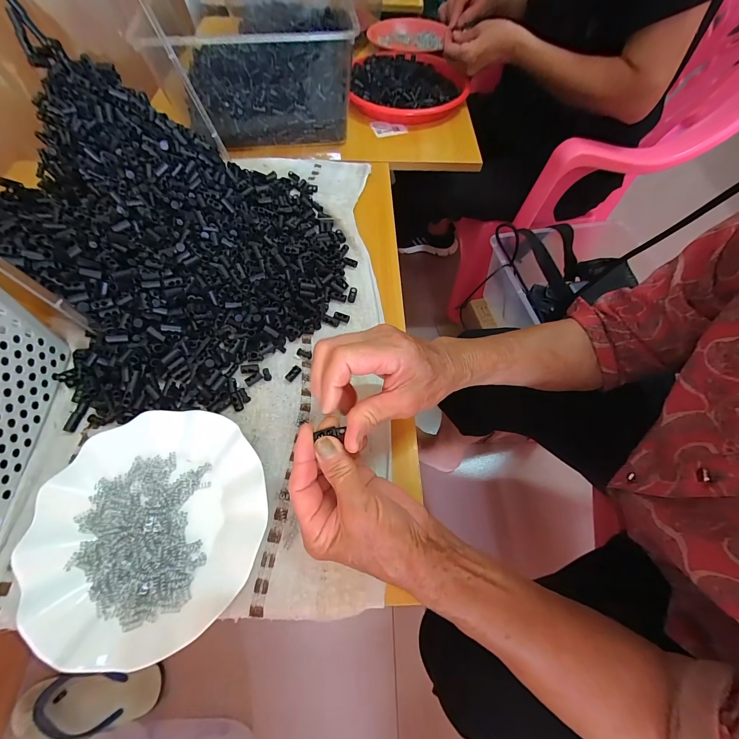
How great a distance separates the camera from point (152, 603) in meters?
0.249

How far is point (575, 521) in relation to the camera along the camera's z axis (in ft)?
2.513

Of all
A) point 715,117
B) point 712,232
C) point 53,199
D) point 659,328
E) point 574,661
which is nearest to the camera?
point 574,661

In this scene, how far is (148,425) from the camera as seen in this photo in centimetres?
30.7

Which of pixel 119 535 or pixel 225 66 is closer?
pixel 119 535

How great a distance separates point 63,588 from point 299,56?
78.4 cm

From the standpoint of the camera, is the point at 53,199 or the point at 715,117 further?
the point at 715,117

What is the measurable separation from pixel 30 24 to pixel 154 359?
38.3 centimetres

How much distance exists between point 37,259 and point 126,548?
10.43 inches

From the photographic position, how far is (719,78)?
0.618 meters

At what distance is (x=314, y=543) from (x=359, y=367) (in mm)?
128

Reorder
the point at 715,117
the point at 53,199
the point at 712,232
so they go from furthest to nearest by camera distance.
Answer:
the point at 715,117 > the point at 53,199 > the point at 712,232

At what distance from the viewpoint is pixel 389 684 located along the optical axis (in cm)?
67.0

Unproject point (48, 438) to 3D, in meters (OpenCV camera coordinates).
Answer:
(-0.305, 0.066, 0.313)

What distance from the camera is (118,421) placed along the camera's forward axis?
1.055 feet

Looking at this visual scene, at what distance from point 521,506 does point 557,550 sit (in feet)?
0.367

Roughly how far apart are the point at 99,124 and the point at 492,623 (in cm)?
61.4

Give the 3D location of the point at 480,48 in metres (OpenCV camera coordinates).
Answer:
(0.189, -0.548, 0.561)

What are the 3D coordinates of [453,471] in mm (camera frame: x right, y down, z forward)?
(203, 245, 791)

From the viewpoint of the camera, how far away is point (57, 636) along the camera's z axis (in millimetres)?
233

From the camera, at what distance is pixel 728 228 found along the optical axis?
0.836ft

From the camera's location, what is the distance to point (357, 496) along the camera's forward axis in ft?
0.744
